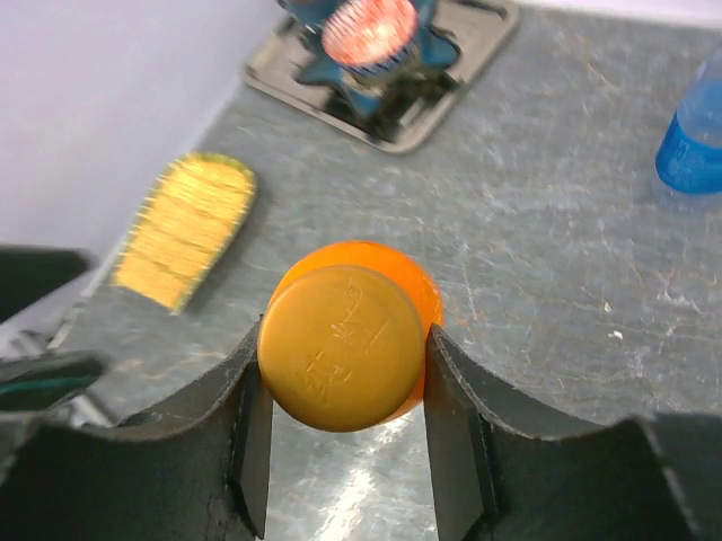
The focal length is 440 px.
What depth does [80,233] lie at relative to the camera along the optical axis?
649mm

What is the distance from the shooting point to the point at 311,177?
56.4 cm

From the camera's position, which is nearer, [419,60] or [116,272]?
[419,60]

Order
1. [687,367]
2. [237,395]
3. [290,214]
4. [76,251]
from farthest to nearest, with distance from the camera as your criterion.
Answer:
[290,214]
[687,367]
[76,251]
[237,395]

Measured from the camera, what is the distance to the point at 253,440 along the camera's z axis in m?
0.096

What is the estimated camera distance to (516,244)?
44.4cm

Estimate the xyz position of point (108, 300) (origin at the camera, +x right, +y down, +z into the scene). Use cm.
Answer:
(-34.4, 4.0, 60.3)

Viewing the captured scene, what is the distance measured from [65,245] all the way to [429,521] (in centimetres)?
61.0

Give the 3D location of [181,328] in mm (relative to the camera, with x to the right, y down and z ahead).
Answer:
(-220, 71, 544)

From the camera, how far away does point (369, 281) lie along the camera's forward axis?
10.7cm

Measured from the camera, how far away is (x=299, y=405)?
0.349 ft

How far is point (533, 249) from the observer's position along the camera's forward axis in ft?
1.433

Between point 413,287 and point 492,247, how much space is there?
341 millimetres

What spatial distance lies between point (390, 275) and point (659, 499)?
102 mm

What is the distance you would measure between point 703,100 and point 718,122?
1.8 centimetres

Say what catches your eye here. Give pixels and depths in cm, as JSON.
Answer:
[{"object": "orange cap", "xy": [341, 348], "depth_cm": 10.6}, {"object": "blue-tinted bottle", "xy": [690, 148], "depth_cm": 32.7}]

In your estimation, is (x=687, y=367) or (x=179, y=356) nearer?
(x=687, y=367)

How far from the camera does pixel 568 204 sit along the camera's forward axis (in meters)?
0.442
